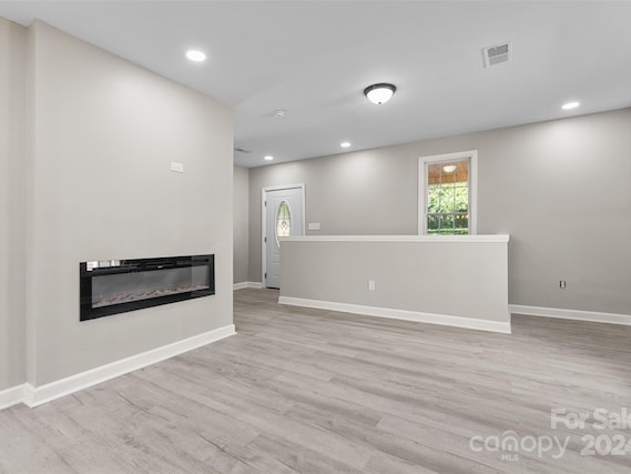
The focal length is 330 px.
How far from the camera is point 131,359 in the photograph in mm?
2752

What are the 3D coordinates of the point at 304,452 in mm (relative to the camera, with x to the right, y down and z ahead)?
(-58, 1109, 1688)

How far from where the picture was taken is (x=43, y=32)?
230cm

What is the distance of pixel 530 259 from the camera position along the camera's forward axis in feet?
15.3

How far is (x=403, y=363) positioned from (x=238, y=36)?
3.02m

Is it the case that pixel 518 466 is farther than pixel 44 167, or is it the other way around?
pixel 44 167

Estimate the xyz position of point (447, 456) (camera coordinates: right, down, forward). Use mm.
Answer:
(665, 1106, 1661)

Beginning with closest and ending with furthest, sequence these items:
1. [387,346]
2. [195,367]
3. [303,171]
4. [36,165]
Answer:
[36,165] < [195,367] < [387,346] < [303,171]

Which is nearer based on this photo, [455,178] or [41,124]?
[41,124]

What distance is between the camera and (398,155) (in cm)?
564

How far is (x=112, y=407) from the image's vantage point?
2.13 metres

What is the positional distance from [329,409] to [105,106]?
2.87 metres

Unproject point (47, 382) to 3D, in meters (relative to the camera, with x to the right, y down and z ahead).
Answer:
(-1.88, 1.01, 2.26)

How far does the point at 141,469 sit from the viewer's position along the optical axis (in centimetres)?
156

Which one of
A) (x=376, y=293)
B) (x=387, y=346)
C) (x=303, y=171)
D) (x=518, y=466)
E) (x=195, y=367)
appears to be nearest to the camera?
(x=518, y=466)

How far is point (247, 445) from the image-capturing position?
68.6 inches

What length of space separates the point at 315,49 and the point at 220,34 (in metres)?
0.77

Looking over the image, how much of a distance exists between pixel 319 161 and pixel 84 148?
4519mm

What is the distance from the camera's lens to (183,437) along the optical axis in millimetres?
1809

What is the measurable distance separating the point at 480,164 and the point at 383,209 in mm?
1648

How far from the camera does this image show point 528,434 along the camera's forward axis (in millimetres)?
1849

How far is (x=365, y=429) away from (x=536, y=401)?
123 centimetres

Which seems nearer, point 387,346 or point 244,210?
point 387,346
